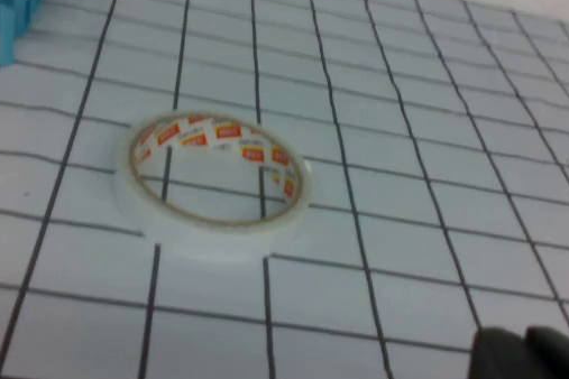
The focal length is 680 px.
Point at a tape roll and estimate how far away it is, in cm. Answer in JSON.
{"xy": [192, 236], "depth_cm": 28.4}
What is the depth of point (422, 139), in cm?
41.7
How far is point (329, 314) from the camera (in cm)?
28.6
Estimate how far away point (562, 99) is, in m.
0.51
